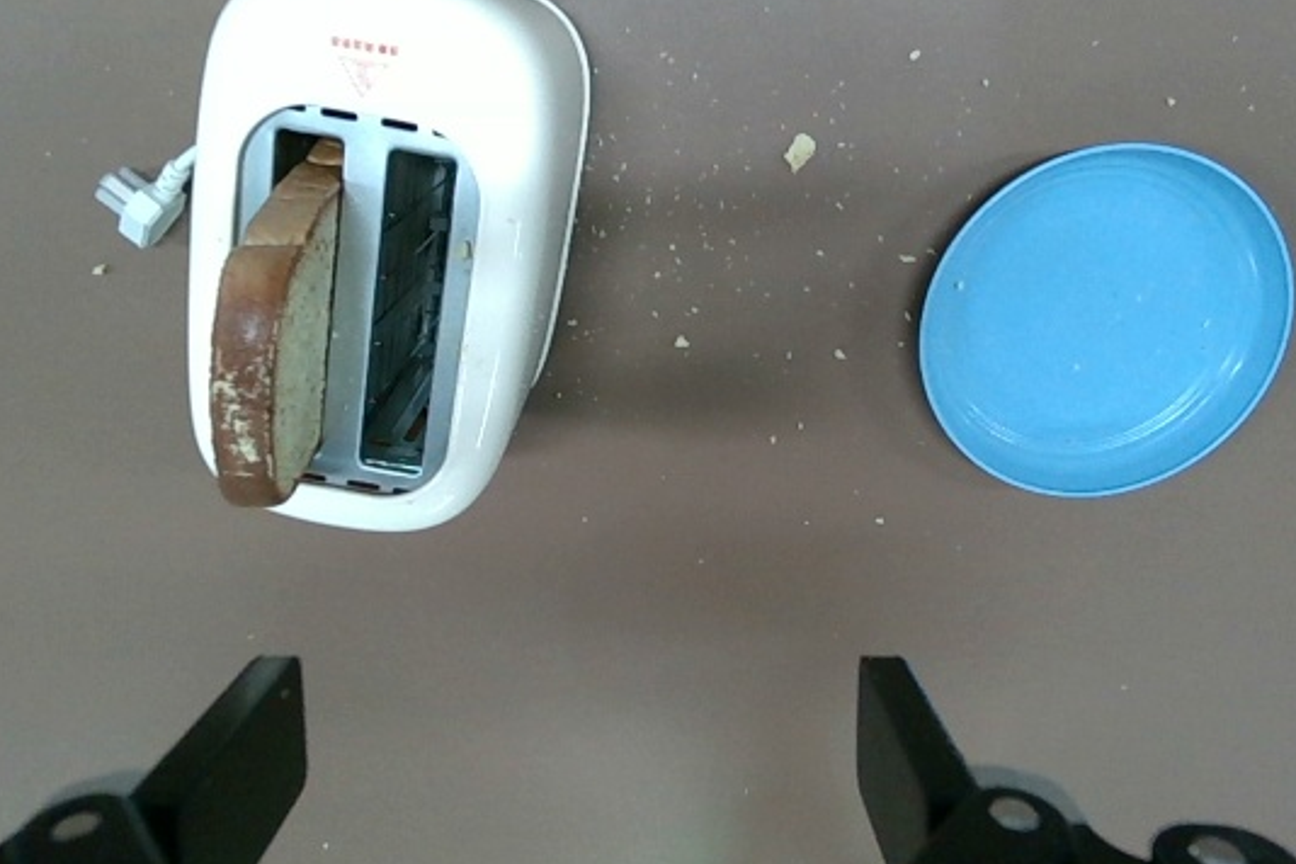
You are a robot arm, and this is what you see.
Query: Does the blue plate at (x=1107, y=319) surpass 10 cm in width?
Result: yes
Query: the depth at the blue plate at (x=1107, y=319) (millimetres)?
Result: 518 mm
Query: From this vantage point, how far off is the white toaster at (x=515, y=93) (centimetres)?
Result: 33.4 cm
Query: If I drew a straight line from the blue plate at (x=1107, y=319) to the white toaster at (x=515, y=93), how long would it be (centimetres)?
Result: 36.3 cm
